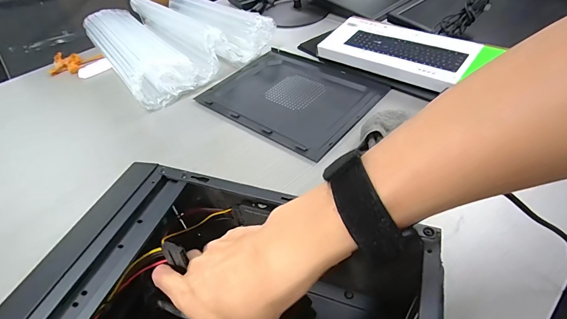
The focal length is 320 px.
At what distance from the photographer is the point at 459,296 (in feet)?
1.19

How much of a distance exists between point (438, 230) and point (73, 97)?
3.193 ft

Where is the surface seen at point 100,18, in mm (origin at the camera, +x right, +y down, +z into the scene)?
(-511, -395, 885)

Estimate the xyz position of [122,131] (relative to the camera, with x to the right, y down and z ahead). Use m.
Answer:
(-0.406, -0.069, 0.795)

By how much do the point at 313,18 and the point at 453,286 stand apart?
864 mm

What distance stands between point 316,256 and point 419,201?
0.187ft

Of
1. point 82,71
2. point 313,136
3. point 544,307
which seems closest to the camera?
point 544,307

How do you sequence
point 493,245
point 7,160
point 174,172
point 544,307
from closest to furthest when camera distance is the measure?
point 174,172, point 544,307, point 493,245, point 7,160

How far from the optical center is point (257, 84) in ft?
2.42

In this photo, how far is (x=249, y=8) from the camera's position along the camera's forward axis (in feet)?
3.37

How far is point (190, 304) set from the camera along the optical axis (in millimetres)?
225

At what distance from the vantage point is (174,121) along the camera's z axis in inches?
27.12

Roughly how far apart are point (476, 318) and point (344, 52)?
21.48 inches

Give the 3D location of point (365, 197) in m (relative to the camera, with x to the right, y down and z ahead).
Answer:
(0.038, 0.018, 0.148)

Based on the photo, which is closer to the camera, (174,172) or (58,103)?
(174,172)

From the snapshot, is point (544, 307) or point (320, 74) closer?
point (544, 307)

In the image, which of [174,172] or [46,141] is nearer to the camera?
[174,172]

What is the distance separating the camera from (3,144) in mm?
717

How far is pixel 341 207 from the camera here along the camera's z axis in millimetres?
155

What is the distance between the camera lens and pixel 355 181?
0.15m

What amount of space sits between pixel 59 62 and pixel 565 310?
5.406 feet

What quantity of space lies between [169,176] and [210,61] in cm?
50.3

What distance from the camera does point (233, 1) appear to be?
3.555ft
